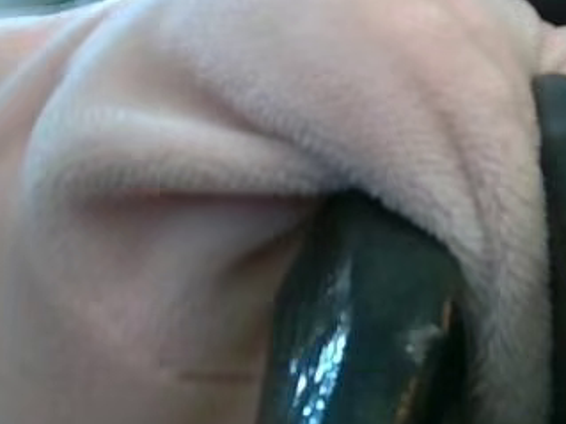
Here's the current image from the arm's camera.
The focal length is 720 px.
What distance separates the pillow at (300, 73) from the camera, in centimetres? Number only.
6.6
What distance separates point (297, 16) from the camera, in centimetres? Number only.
6.9
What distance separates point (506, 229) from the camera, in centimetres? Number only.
6.0
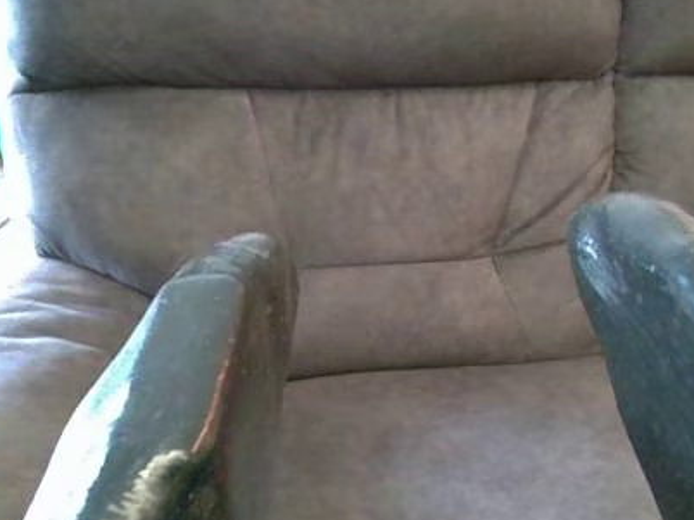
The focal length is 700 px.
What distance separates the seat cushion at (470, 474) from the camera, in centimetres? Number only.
58.9
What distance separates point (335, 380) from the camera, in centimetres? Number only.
74.7
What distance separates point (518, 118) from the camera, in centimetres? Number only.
75.9
